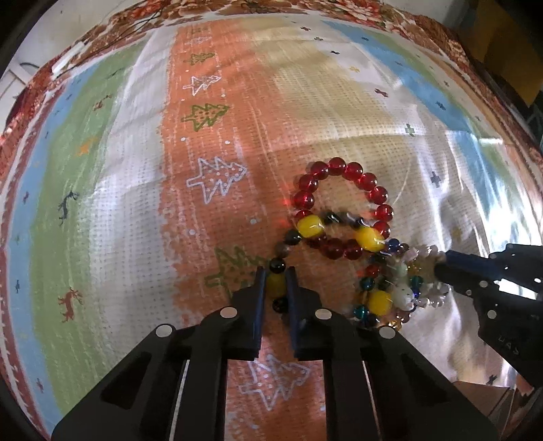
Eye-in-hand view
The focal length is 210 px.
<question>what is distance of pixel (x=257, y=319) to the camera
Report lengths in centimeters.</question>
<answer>It's 7.7cm away.</answer>
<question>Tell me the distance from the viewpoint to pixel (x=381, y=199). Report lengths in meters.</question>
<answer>Looks like 0.133m.</answer>
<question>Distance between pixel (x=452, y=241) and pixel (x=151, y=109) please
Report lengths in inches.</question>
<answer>My estimate is 12.1in.</answer>
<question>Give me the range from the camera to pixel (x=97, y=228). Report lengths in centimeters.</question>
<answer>That's 11.2cm.</answer>
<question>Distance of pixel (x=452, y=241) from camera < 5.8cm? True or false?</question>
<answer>False.</answer>
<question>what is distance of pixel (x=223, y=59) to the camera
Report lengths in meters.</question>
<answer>0.193m or so.</answer>
